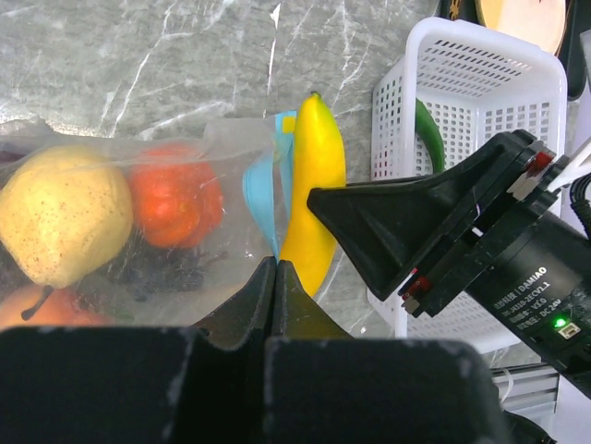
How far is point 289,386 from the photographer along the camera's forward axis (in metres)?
0.031

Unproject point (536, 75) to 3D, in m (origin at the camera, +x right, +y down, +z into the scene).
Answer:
(0.302, -0.186, 0.445)

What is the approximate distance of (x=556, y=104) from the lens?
1.468ft

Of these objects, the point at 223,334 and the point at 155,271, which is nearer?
the point at 223,334

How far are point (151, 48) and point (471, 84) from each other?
1.271ft

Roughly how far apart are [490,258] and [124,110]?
0.318m

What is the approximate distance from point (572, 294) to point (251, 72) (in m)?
0.336

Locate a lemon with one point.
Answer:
(60,213)

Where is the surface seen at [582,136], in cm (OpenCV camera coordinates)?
(55.2, -16.8, 68.5)

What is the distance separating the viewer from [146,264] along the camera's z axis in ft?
1.092

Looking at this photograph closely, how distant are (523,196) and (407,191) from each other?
55 mm

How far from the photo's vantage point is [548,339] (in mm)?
157

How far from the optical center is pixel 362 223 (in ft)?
0.688

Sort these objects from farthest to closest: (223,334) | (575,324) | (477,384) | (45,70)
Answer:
(45,70)
(575,324)
(223,334)
(477,384)

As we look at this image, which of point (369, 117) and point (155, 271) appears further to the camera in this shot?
point (369, 117)

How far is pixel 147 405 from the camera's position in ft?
0.097

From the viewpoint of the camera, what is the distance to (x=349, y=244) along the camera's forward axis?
21.7cm

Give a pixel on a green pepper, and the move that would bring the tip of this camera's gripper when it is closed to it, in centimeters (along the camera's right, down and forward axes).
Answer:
[429, 139], offset (17.9, -12.6, 30.9)

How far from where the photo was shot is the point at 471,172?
0.161 metres
